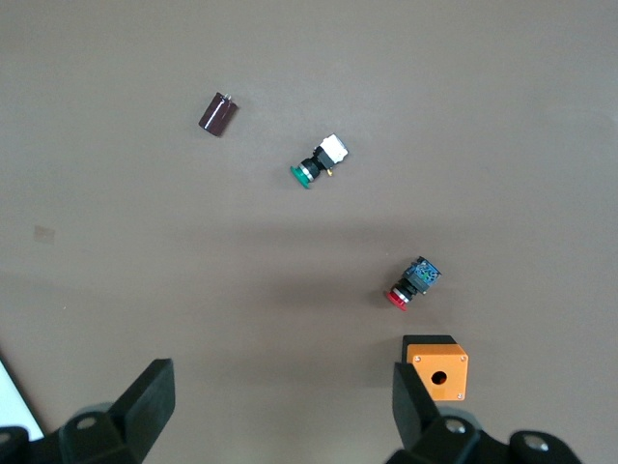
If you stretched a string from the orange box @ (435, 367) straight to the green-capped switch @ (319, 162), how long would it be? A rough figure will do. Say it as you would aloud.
three hundred twenty-eight millimetres
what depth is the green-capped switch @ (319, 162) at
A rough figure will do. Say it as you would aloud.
five hundred ten millimetres
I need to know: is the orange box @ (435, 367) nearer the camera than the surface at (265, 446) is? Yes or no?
yes
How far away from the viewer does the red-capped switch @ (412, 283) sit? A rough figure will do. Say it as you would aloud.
five hundred thirty-six millimetres
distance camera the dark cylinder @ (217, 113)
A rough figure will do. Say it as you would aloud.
four hundred ninety-nine millimetres
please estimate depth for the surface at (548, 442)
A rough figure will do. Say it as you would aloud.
ninety-four millimetres
